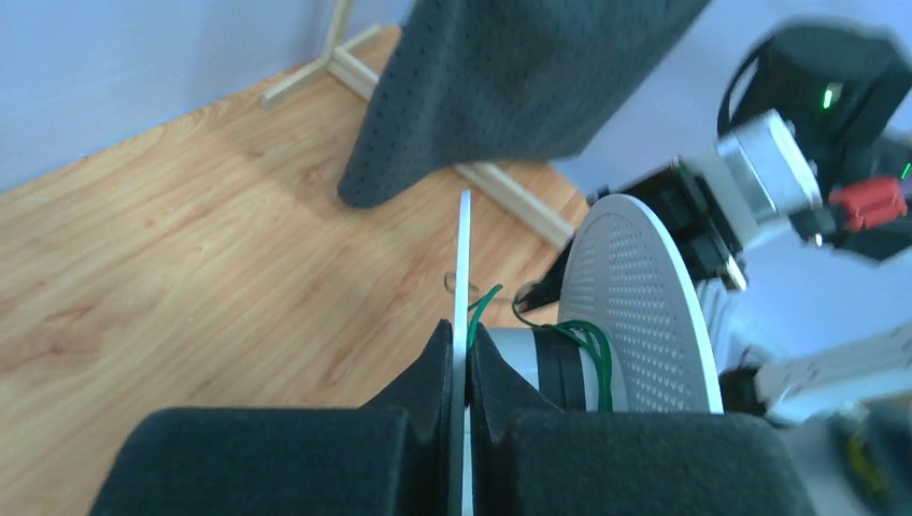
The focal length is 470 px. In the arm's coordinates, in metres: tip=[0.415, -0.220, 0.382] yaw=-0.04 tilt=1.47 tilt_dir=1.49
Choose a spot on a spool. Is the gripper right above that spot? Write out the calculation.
Spool: pixel (635, 312)
Where the gripper would land: (295, 478)
Error right in the picture ~ 0.056 m
Error up in the picture ~ 0.008 m
Picture right, in the arm's axes = (cos(yaw), sin(yaw)) = (cos(-0.04), sin(-0.04)) = (0.999, -0.040)
Picture up, in the arm's axes = (-sin(yaw), cos(yaw)) = (0.040, 0.999)
Move = error right * picture right + error up * picture up = 0.056 * (0.999, -0.040) + 0.008 * (0.040, 0.999) = (0.056, 0.006) m
Goal = tip + move = (0.415, -0.220) + (0.056, 0.006) = (0.471, -0.214) m
Distance to move = sqrt(0.056**2 + 0.006**2) = 0.056 m
Lined up (within 0.02 m)? 0.056 >= 0.02, so no
